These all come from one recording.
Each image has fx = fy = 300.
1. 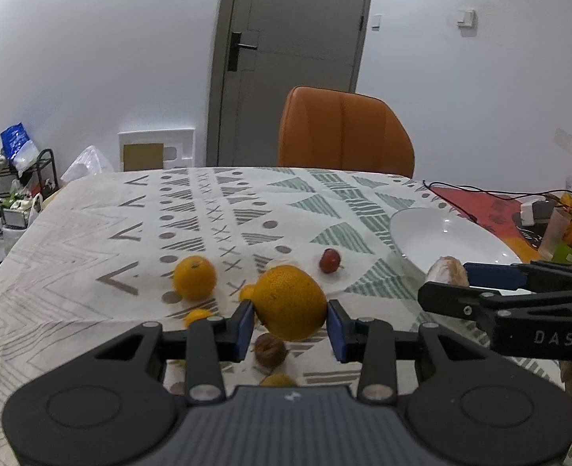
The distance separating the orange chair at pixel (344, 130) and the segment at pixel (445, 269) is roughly 30 inches.
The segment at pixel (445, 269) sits 7 inches from the camera.
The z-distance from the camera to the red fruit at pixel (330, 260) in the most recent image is 12 inches.
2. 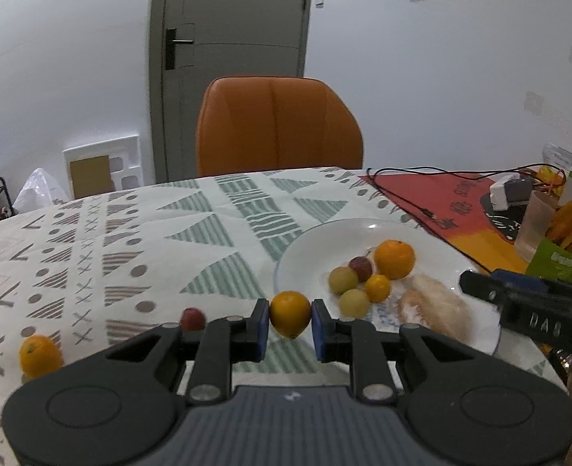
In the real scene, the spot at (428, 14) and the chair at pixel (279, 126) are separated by 27 inches, point to point.
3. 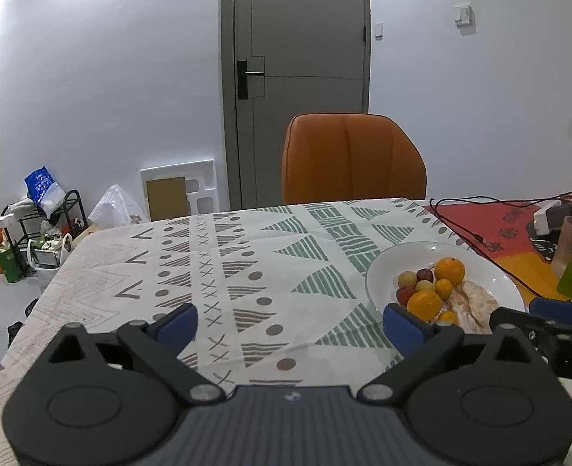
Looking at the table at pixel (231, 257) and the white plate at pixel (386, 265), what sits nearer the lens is the white plate.
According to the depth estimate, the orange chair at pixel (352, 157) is 34 inches from the camera.
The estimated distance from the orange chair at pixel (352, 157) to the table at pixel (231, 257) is 23 inches.
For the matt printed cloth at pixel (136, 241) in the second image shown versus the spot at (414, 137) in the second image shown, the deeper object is the spot at (414, 137) in the second image shown.
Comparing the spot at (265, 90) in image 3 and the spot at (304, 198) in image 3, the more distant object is the spot at (265, 90) in image 3.
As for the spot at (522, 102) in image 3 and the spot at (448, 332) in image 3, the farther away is the spot at (522, 102) in image 3.
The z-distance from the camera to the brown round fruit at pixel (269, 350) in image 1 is 8 inches.
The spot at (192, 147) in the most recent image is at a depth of 63 inches.
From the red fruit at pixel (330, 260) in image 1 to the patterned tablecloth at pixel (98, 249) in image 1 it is 10 inches.
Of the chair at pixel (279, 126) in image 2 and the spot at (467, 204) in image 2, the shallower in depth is the spot at (467, 204) in image 2.
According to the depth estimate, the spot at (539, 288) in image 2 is 6 inches from the camera.
